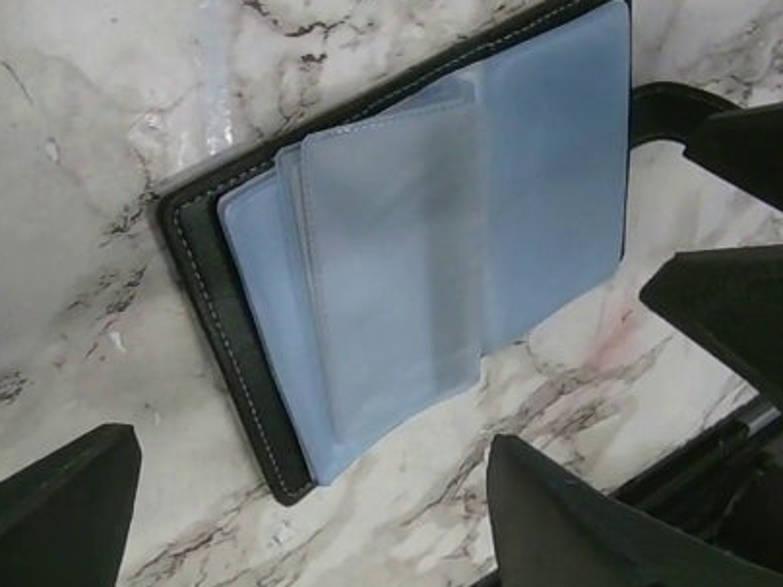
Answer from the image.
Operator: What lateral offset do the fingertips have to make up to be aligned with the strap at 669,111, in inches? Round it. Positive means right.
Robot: +5
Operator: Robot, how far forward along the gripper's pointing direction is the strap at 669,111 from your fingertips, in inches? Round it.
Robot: 6
